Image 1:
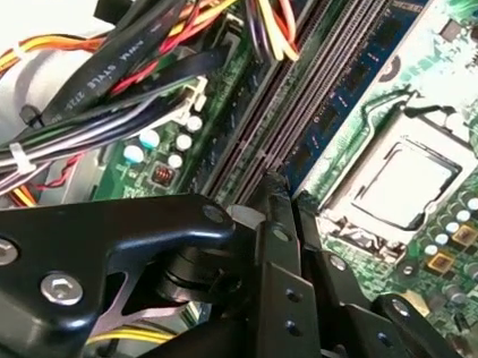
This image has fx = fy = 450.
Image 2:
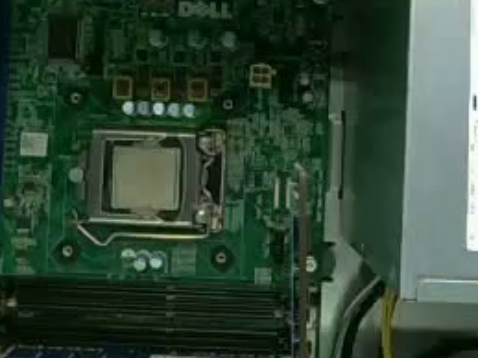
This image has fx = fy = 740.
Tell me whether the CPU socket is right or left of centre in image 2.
left

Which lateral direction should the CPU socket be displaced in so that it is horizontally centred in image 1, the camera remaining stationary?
left

